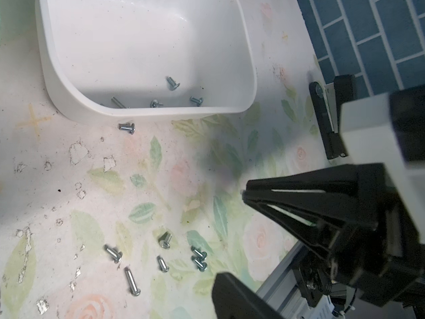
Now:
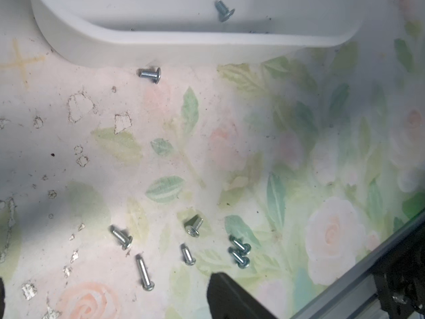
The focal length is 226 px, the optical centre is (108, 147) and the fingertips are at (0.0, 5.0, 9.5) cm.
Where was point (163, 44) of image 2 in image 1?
[137, 116]
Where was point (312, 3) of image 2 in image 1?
[226, 82]
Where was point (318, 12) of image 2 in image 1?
[230, 88]
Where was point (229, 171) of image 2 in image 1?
[186, 196]
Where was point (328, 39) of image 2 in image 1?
[237, 108]
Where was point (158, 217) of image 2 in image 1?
[139, 235]
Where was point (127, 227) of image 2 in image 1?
[116, 245]
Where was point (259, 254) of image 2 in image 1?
[213, 259]
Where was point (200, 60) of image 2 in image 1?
[160, 119]
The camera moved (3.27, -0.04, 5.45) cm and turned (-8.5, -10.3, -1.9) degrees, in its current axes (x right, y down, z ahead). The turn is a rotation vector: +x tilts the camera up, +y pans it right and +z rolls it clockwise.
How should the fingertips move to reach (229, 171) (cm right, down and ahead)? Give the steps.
In image 1: (186, 196)
Lens distortion: small
Without the rotation = (186, 196) rotated by (8.5, 10.3, 1.9) degrees = (231, 168)
Shift in y = 168 - 171 = -3 px, too small to triangulate
Estimated depth: about 20.9 cm
Right of the camera: about 11.3 cm
Down from the camera: about 2.0 cm
From the fingertips = (right, down, depth) - fingertips = (11.3, 2.0, 20.9) - (0.0, 5.0, 9.5) = (11.3, -3.0, 11.4) cm
Between the fingers? no
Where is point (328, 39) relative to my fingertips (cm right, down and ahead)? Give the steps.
In image 1: (237, 108)
Lens distortion: small, but non-square pixels can throw off triangulation
Estimated depth: about 15.2 cm
Right of the camera: about 14.8 cm
Down from the camera: about -6.8 cm
From the fingertips = (right, down, depth) - fingertips = (14.8, -6.8, 15.2) - (0.0, 5.0, 9.5) = (14.8, -11.8, 5.7) cm
Between the fingers? no
